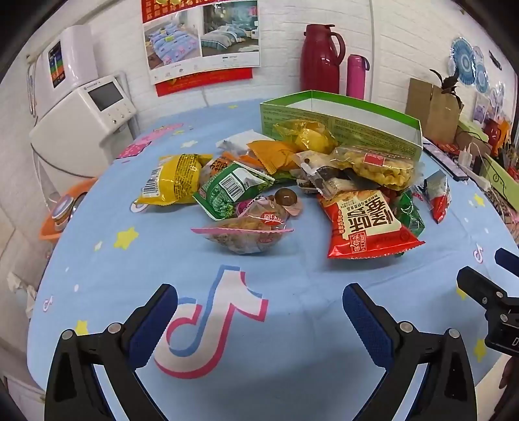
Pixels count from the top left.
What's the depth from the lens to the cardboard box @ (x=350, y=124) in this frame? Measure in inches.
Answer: About 9.3in.
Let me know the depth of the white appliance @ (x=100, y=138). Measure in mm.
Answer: About 434mm.
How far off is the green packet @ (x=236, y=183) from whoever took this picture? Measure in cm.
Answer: About 17.9cm.
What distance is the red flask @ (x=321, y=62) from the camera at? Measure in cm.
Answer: About 43.2cm.
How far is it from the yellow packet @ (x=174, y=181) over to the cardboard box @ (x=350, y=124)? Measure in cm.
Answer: About 24.9cm.
